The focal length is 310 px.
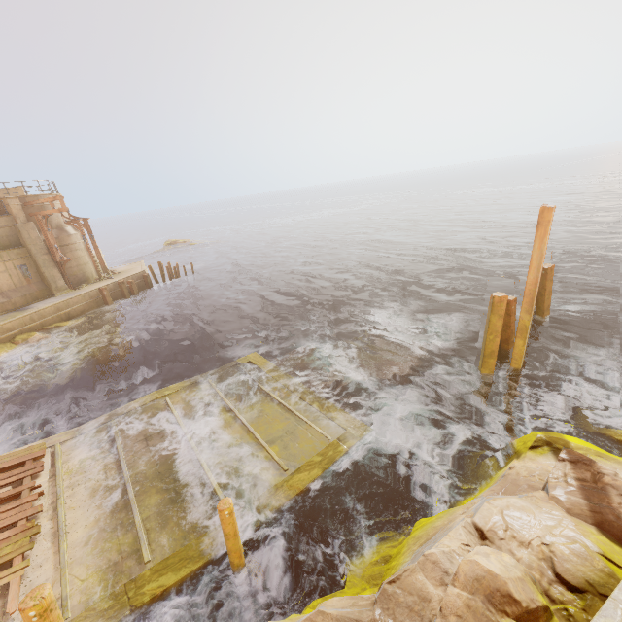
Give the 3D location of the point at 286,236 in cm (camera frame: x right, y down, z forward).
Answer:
(-413, -1239, 5184)

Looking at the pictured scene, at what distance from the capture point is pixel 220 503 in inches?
213

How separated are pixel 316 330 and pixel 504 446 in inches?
403

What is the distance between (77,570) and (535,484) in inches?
355

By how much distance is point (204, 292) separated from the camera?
27.5 m

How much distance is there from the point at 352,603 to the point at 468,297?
17345 millimetres

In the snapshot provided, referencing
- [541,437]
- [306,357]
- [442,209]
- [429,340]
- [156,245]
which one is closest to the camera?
[541,437]

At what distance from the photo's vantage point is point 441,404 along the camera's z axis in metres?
10.5

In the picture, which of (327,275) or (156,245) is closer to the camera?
(327,275)

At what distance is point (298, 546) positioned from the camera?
23.0 ft

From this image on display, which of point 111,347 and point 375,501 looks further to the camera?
point 111,347

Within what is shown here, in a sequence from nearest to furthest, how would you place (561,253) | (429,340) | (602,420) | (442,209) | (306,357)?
(602,420), (306,357), (429,340), (561,253), (442,209)

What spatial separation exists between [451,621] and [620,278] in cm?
2238

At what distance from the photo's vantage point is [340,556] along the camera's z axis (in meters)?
6.53

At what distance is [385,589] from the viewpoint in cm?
421

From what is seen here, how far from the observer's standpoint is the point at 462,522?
5.07 metres

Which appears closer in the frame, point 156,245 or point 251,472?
point 251,472

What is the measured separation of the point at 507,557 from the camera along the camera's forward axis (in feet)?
14.1

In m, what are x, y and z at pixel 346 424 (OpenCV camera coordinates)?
(1.05, 3.35, 9.20)

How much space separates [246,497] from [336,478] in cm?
236

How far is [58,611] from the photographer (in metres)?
4.30

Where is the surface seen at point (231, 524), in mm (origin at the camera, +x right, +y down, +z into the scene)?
(-1392, 3749, 5465)

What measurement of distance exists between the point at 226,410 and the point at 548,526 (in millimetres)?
8660
